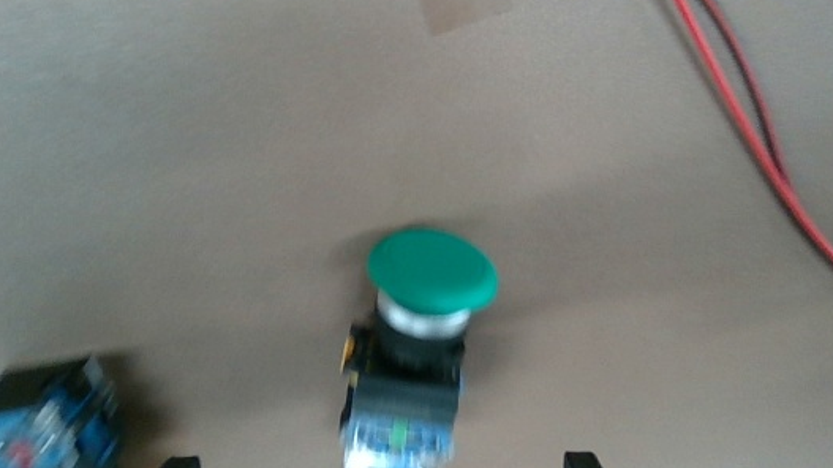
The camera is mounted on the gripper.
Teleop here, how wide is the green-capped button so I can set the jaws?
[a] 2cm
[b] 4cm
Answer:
[b] 4cm
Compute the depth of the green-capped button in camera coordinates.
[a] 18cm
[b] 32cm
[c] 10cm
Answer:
[a] 18cm
